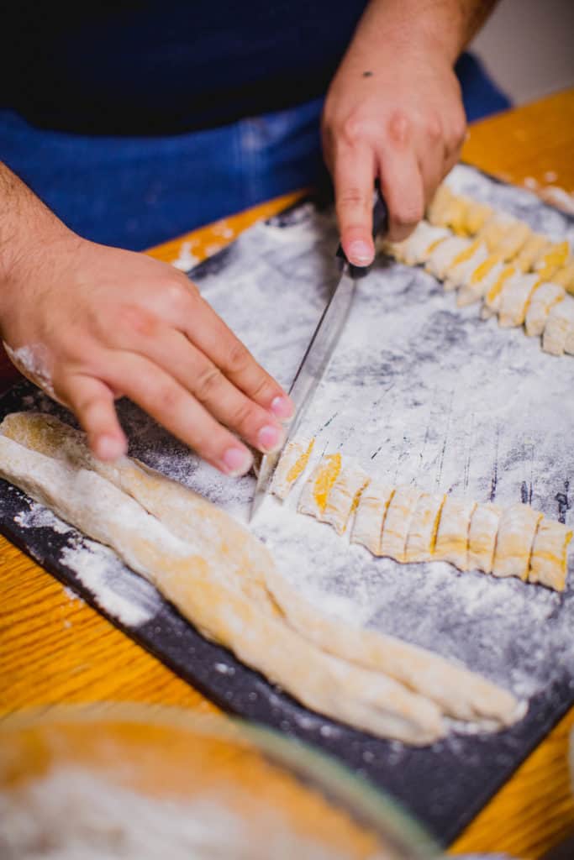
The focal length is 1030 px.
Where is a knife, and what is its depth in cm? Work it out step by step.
Position in the image: (319, 352)
Edge pixels: (250, 520), (384, 200)
Size in pixels = sqrt((384 - 250)^2 + (520 - 200)^2) = 347 px
Real size: about 23.0 cm
Depth = focal length * real size / size in pixels = 1030 * 23.0 / 347 = 68.3 cm
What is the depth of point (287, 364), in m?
0.693
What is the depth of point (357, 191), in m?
0.690
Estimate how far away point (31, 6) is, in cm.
76.4
